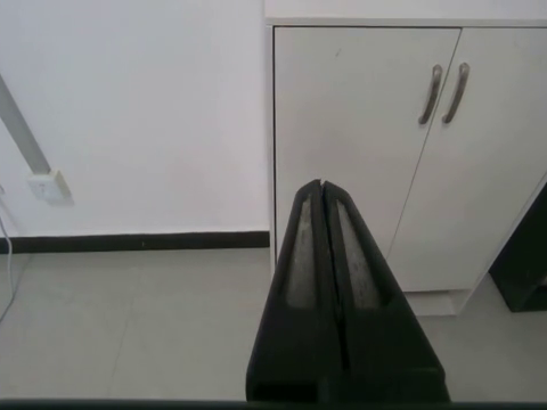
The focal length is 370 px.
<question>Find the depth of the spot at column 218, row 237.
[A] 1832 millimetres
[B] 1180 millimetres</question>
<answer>B</answer>
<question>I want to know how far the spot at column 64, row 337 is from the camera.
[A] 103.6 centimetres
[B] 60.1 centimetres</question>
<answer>A</answer>
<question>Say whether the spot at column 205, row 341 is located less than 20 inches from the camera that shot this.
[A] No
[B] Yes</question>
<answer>A</answer>
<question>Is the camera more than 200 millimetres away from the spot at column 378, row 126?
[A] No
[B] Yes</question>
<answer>B</answer>
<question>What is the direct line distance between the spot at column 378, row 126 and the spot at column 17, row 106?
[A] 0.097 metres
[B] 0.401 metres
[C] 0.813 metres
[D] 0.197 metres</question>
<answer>C</answer>
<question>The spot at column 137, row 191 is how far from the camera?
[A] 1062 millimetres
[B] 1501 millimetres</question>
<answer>A</answer>
